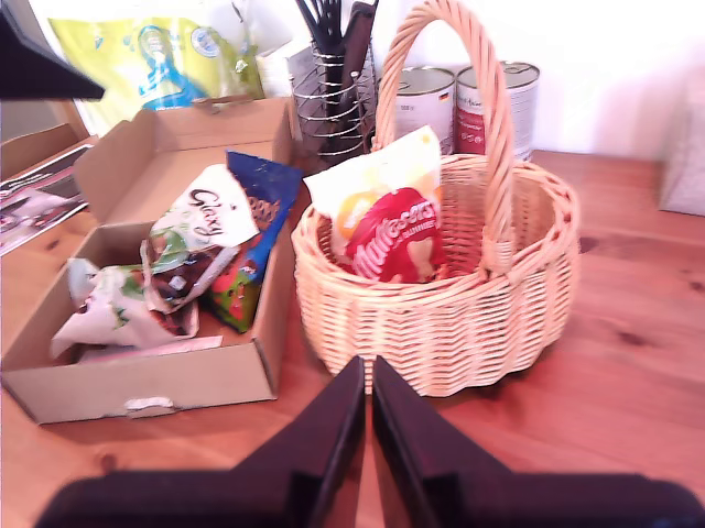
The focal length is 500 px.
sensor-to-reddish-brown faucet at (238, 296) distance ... Reddish-brown faucet not visible.
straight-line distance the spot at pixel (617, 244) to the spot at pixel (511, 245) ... 275 mm.
